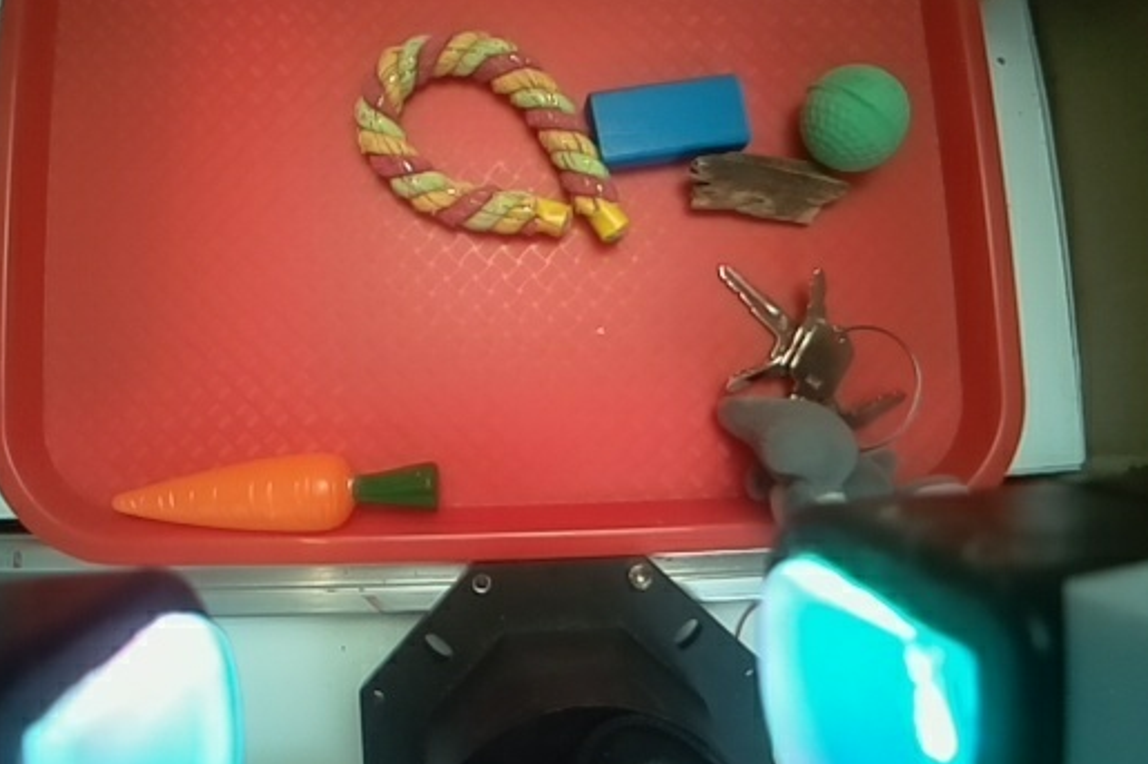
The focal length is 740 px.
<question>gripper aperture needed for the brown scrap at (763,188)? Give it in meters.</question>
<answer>0.024 meters</answer>
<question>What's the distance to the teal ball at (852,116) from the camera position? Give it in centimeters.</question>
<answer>27.5 centimeters</answer>
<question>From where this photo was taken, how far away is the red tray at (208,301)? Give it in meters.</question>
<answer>0.288 meters</answer>
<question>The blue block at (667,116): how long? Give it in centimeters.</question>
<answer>6.3 centimeters</answer>
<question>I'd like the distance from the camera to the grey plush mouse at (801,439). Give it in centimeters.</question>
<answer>25.3 centimeters</answer>
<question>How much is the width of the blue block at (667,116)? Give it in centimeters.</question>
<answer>3.1 centimeters</answer>
